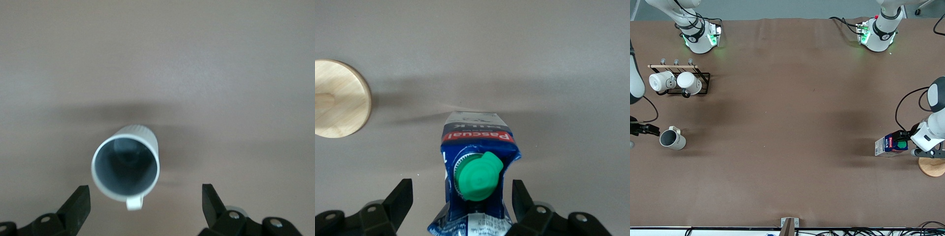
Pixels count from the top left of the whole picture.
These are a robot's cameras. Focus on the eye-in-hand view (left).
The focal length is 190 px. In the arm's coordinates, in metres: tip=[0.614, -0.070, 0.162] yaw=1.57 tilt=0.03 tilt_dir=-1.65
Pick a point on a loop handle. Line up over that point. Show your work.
Loop handle: at (134, 201)
Where the gripper would land: (154, 142)
Gap right in the picture ≈ -0.023 m
Gap up in the picture ≈ -0.055 m
Picture right, in the arm's axes = (cos(yaw), sin(yaw)) = (cos(1.57), sin(1.57)) = (0.001, 1.000)
Picture up, in the arm's axes = (-sin(yaw), cos(yaw)) = (-1.000, 0.001)
Move = gap right × picture right + gap up × picture up = -0.023 × (0.001, 1.000) + (-0.055) × (-1.000, 0.001) = (0.055, -0.023) m
Goal = tip + move = (0.614, -0.070) + (0.055, -0.023) = (0.669, -0.093) m
Length of the move = √(0.055² + (-0.023)²) = 0.060 m
Already lined up (within 0.02 m)? 0.060 ≥ 0.02, so no
